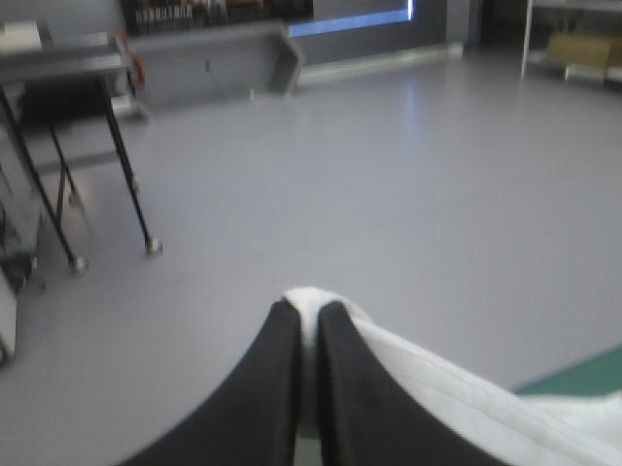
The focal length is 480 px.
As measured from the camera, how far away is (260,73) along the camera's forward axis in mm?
4549

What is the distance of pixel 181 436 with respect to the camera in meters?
0.07

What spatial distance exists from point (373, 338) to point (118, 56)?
2101mm

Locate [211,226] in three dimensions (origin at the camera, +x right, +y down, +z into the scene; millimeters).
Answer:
(-439, 81, 2206)

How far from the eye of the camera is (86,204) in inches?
102.66

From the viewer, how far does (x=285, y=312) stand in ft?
0.35

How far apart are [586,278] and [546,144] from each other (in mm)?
1301

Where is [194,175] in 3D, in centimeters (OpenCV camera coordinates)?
(-64.9, -19.7, 278.4)

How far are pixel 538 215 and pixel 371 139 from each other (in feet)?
4.09

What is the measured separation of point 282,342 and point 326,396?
1.3cm

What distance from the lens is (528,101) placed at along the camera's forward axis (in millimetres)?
3435

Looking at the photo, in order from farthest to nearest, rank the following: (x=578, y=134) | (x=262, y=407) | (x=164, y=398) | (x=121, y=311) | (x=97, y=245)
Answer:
(x=578, y=134)
(x=97, y=245)
(x=121, y=311)
(x=164, y=398)
(x=262, y=407)

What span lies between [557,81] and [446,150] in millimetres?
1758

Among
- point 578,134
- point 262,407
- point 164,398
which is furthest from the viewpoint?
point 578,134

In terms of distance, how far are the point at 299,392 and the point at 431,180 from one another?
2393mm

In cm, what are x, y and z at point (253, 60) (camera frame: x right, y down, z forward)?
(-50.0, -138.4, 448.0)

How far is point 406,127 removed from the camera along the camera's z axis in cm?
315.9

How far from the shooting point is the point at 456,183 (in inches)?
92.44

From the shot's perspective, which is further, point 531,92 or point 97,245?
point 531,92

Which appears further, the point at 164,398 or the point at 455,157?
the point at 455,157

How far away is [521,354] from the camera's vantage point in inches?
52.44

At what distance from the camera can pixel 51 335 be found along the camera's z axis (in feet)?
5.39

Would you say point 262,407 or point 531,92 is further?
point 531,92
